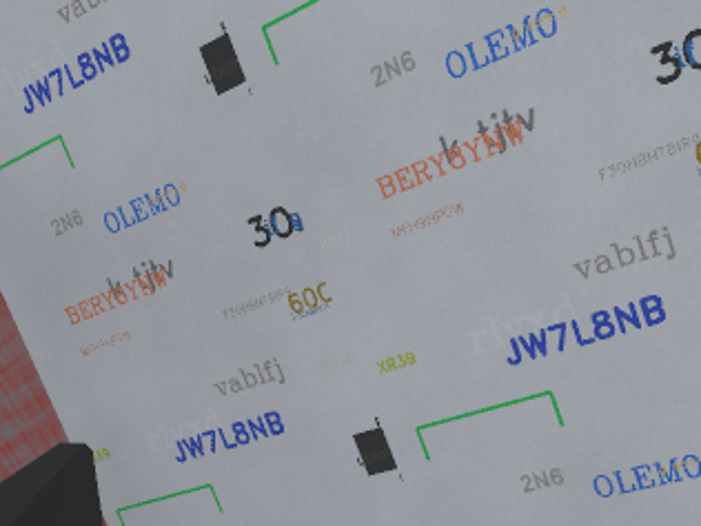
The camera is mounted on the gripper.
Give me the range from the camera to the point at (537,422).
14.7cm

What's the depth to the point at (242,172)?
16.3cm

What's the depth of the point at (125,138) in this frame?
17.2cm

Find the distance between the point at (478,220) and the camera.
14.6cm

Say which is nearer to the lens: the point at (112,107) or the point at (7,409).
the point at (112,107)

